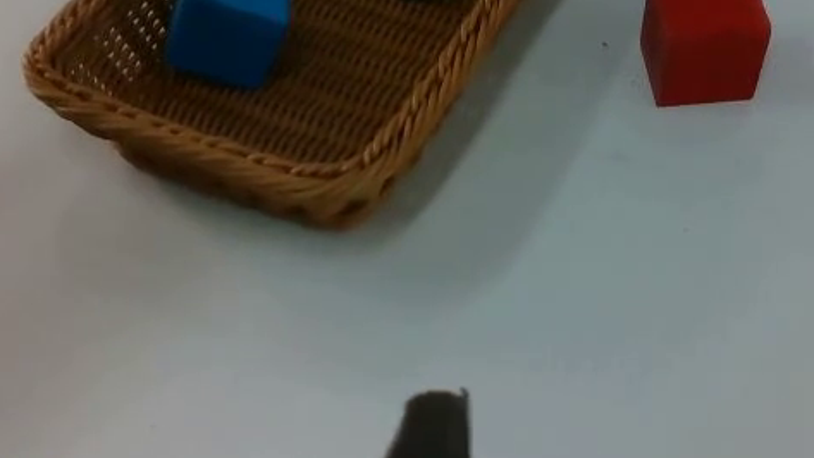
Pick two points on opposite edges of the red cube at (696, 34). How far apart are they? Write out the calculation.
True size ≈ 6.8 cm
Edge pixels: (640, 39), (769, 29)
Apparent size = √((769 - 640)² + (39 - 29)²) = 129 px
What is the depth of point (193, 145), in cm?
44.9
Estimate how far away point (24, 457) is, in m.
0.430
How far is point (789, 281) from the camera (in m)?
0.464
